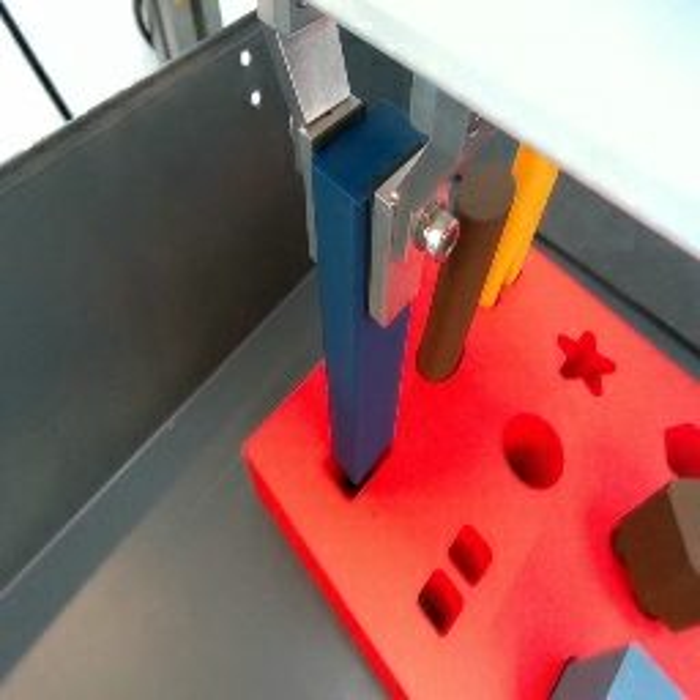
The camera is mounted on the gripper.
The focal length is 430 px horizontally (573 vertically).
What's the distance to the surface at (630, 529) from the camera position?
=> ~21.0 centimeters
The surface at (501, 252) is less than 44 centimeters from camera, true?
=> Yes
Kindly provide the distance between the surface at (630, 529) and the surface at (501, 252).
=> ~13.1 centimeters
